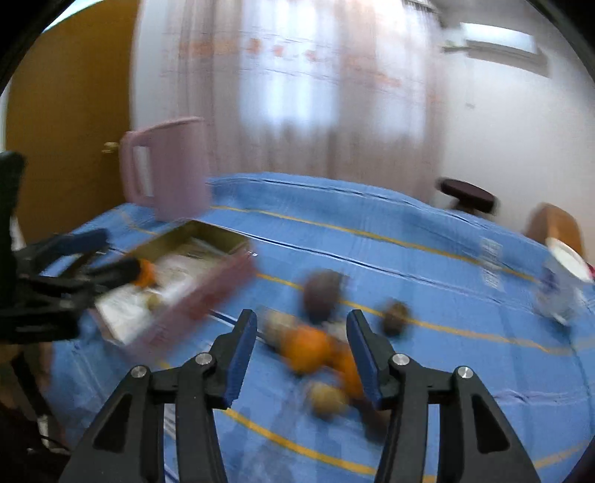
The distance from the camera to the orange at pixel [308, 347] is 0.167 m.
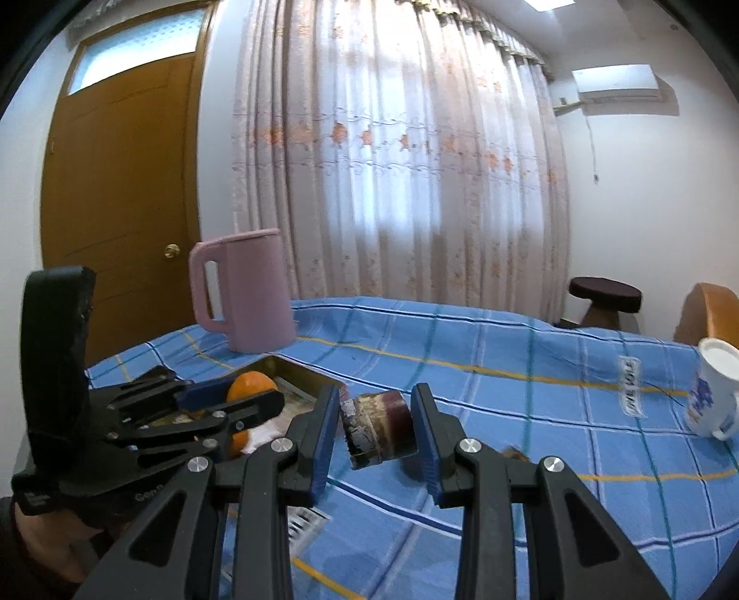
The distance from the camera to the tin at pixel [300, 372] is 0.335 m.
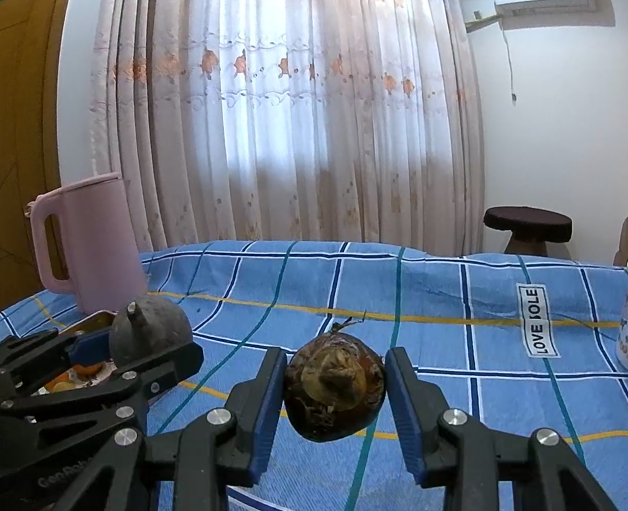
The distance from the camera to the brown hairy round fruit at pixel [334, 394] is 0.100 m.
